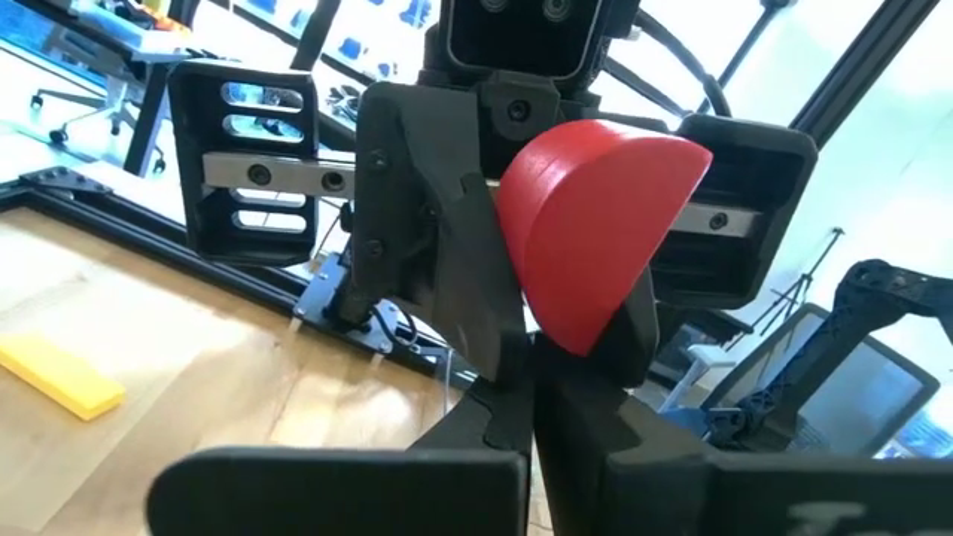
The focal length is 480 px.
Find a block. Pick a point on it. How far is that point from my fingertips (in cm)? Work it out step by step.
Where the fingertips would meet: at (525, 357), depth ~ 11.0 cm
Block: at (587, 224), depth ~ 9.4 cm
Forward = object depth - fingertip depth = 9.4 - 11.0 = -1.6 cm
Right of the fingertips ~ 1.1 cm
Down from the fingertips ~ -2.9 cm
Distance = sqrt(forward**2 + right**2 + down**2) = sqrt((-1.6)**2 + 1.1**2 + (-2.9)**2) = 3.5 cm
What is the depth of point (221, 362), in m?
0.477
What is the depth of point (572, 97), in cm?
17.1
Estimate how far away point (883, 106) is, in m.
2.759
